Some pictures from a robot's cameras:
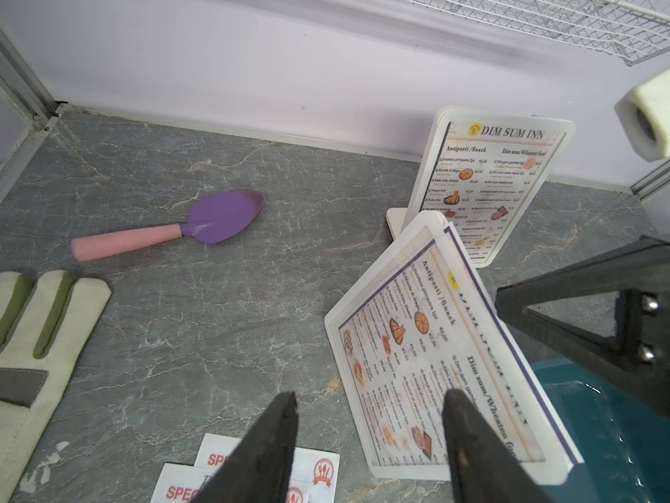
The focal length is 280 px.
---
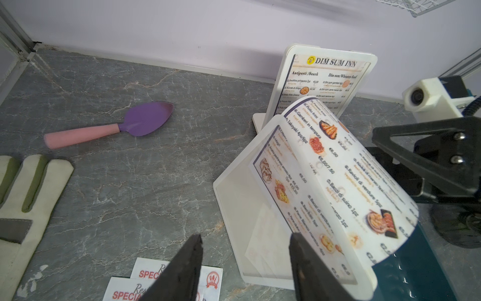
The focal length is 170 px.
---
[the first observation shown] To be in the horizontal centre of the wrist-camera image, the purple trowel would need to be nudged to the right.
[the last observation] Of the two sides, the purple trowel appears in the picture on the left.
